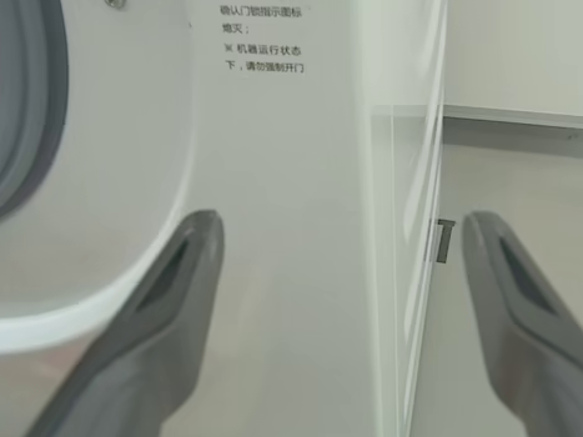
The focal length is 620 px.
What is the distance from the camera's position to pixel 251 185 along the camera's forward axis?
0.782ft

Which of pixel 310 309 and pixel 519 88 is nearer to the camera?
pixel 310 309

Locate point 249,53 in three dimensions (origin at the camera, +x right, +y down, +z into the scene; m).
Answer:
(-0.014, -0.055, 0.201)

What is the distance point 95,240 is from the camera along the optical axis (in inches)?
12.24

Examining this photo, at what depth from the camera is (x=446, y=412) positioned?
55.7cm

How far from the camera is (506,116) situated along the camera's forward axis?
0.81m

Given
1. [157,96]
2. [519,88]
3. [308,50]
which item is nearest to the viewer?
[308,50]

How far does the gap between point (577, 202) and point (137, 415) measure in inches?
31.26

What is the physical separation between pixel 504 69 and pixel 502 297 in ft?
2.47

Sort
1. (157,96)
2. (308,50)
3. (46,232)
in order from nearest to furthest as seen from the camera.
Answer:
(308,50) → (157,96) → (46,232)

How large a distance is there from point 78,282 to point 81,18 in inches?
6.17

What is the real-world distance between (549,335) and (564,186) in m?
0.79

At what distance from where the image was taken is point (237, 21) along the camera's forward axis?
194 mm

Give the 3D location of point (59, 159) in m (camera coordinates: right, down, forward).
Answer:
(-0.106, -0.027, 0.282)

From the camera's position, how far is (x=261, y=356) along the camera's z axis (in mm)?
308

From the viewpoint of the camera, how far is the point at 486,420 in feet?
1.80

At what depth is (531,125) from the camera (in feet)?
2.95

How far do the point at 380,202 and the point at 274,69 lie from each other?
0.07m

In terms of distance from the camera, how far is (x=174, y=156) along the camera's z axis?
0.26 metres

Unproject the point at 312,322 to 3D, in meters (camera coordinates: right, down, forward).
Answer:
(0.010, 0.047, 0.282)

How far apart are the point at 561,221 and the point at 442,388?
29.5cm

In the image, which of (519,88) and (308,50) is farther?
(519,88)

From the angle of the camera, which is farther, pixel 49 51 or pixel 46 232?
pixel 46 232
